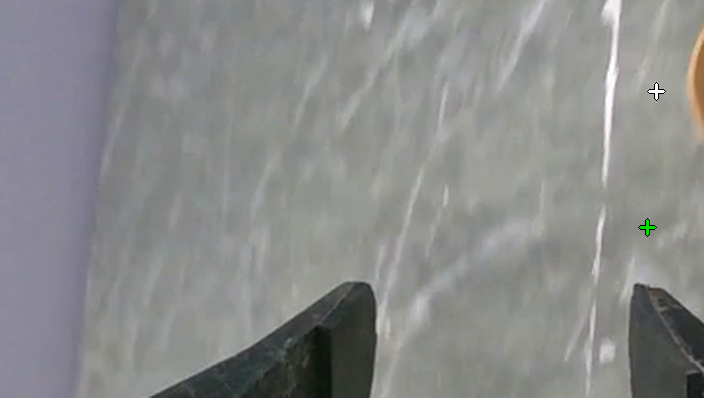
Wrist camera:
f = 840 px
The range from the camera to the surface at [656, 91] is 36 centimetres.
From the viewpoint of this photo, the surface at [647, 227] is 36 centimetres away.
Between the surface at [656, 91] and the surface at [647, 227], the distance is 6 centimetres.
